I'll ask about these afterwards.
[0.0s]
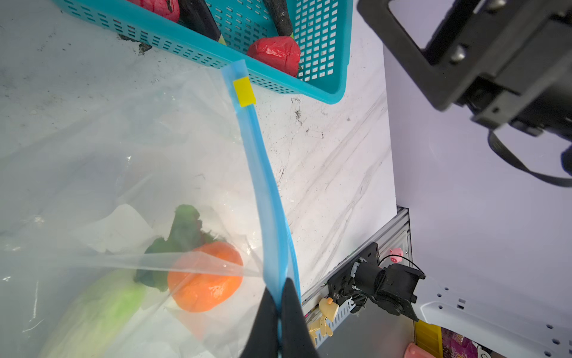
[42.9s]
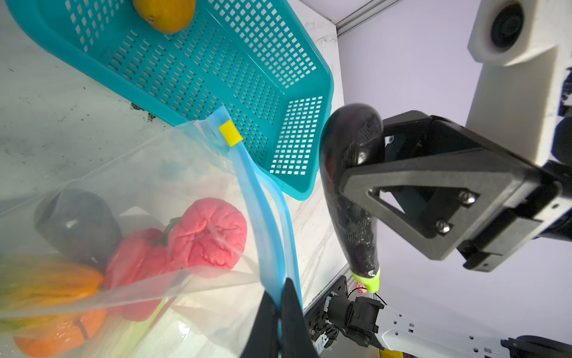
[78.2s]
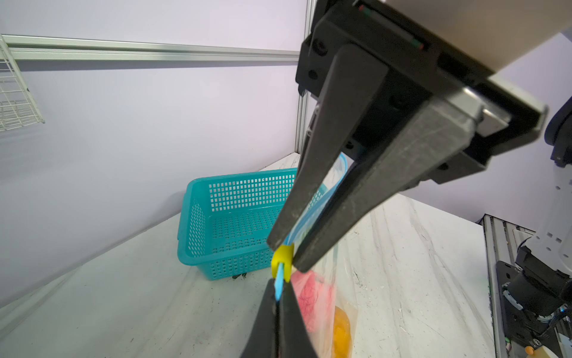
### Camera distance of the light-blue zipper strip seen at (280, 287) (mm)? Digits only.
85

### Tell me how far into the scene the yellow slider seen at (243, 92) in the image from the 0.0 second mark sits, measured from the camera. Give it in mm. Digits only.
107

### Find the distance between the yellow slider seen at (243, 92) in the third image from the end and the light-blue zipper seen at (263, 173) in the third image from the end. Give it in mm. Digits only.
44

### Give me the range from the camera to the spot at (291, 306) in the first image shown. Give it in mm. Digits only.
75

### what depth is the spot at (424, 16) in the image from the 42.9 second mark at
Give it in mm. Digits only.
549

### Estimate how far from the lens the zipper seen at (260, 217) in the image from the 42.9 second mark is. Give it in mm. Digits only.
95

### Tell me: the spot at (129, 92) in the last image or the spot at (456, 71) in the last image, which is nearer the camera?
spot at (456, 71) in the last image

